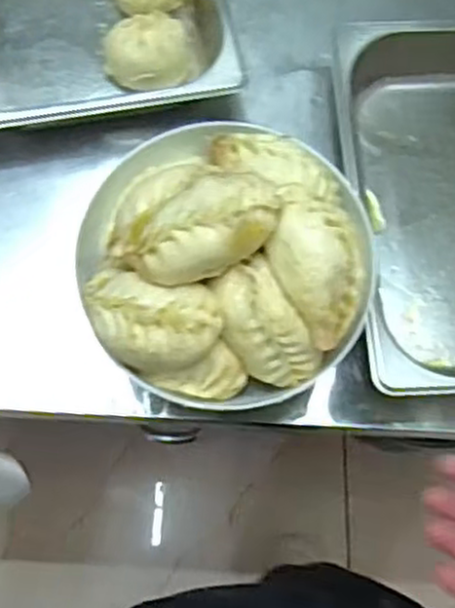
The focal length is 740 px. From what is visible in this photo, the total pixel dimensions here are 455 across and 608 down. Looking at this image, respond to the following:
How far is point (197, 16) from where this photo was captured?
0.683 metres

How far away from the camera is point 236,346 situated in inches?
19.56

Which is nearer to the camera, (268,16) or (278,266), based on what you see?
(278,266)

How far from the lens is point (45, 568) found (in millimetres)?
1344

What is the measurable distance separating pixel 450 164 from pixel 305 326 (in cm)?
27.4

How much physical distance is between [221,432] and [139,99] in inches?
32.87

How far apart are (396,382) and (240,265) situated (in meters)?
0.147

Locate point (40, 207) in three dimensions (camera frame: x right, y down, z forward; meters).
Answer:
(-0.167, -0.086, 0.646)

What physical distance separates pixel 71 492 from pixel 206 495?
24.7 cm

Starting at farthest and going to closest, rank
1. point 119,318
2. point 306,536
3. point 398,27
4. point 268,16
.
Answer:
point 306,536 > point 268,16 > point 398,27 > point 119,318

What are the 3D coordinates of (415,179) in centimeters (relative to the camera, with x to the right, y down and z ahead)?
(16.9, -11.2, 66.1)

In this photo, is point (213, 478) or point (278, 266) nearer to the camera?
point (278, 266)

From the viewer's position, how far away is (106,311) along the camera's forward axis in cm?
49.2

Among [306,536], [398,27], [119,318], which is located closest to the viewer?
[119,318]

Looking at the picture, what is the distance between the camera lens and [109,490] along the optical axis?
137.8cm

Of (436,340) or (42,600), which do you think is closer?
(436,340)

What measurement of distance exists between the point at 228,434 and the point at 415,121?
2.656 feet

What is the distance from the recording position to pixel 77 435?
137.6 centimetres

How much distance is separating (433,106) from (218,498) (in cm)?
88.4

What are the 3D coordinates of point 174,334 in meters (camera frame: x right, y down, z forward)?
(-0.034, 0.019, 0.478)

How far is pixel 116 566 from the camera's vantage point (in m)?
1.353

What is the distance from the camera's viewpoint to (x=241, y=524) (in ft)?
4.418

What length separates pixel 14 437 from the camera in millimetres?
1338
